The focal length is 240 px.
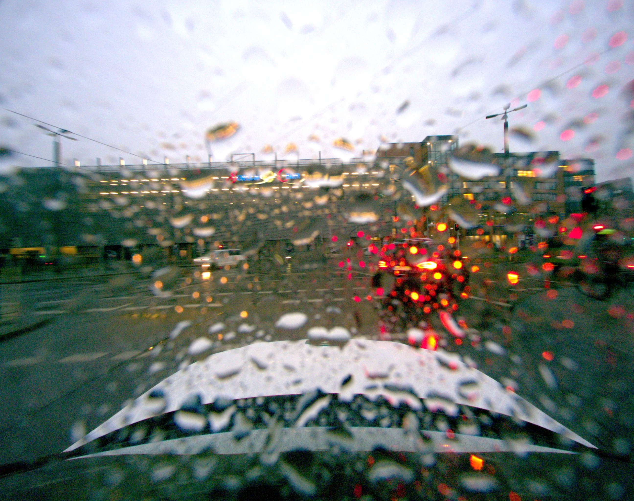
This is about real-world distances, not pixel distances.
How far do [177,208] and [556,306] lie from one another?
6506cm

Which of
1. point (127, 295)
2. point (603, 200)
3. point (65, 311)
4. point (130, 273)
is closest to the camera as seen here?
point (65, 311)

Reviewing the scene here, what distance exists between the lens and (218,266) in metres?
23.1

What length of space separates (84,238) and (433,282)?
78140 mm

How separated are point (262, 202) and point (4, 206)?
64.8 metres

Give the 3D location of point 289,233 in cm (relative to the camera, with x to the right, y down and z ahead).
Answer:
(-766, -355, 5648)

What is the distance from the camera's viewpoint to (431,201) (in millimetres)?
21807

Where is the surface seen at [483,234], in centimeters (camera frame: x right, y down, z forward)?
(4316, -377, 6301)

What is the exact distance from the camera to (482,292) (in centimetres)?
766

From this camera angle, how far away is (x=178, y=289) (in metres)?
9.66

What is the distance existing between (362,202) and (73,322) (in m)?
54.8

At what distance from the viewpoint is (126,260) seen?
218 feet

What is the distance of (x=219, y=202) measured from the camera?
5649 cm

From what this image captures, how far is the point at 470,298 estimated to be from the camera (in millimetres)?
7043

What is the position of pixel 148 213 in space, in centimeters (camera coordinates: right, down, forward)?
(-4149, -847, 5678)

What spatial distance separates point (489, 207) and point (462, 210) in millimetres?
7264

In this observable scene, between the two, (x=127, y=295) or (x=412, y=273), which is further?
(x=127, y=295)

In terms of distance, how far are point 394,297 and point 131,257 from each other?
226ft

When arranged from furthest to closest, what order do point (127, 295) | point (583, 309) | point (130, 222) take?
point (130, 222) > point (127, 295) > point (583, 309)

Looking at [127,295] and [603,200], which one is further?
[603,200]

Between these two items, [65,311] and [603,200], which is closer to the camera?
[65,311]

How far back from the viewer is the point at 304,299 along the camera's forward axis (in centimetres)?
718

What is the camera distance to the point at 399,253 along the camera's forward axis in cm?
673
